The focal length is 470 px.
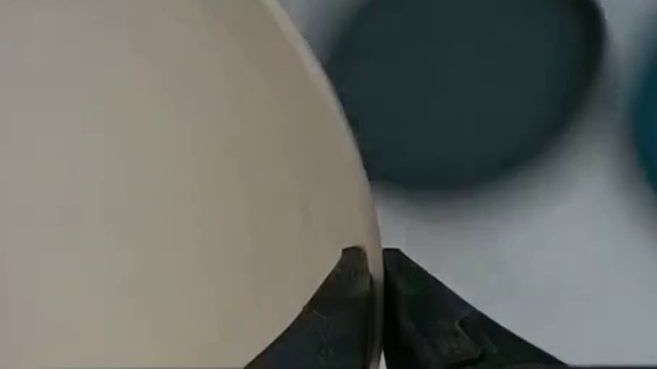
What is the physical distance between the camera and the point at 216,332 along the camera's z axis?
0.14m

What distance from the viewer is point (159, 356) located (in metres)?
0.15

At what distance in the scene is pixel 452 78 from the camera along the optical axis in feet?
1.16

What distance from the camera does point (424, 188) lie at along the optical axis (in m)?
0.33

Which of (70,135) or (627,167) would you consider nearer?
(70,135)

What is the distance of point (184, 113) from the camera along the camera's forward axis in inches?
5.06

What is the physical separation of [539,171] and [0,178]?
0.995 feet

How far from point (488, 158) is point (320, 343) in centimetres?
29.2

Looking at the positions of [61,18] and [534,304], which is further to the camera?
[534,304]

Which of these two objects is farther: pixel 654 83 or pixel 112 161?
pixel 654 83

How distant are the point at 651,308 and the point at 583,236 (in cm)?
5.9

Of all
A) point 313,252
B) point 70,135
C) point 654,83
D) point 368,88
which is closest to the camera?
point 313,252

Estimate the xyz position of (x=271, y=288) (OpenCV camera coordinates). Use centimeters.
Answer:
(-1.6, 2.9, 13.0)

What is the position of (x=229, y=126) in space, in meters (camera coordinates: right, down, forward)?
(-0.026, -0.015, 0.124)

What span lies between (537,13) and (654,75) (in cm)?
9.0

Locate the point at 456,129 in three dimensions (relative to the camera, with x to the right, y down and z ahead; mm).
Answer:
(94, -40, 341)

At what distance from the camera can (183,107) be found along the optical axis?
0.420 feet

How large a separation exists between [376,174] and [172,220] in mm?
221

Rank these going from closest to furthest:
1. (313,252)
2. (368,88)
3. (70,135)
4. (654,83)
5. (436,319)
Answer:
(436,319) < (313,252) < (70,135) < (654,83) < (368,88)

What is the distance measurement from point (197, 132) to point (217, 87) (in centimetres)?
1.5

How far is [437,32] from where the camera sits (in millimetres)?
363

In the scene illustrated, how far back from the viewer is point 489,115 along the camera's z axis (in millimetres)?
337

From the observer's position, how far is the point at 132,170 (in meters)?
0.14
